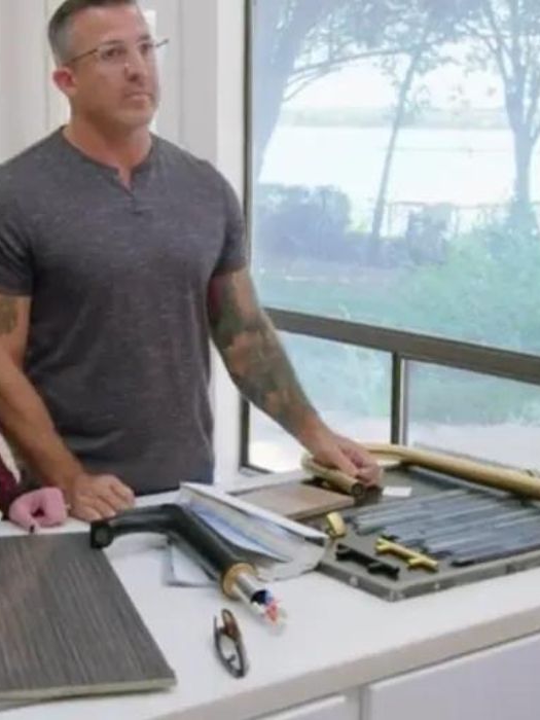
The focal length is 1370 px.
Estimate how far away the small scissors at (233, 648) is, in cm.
142.9
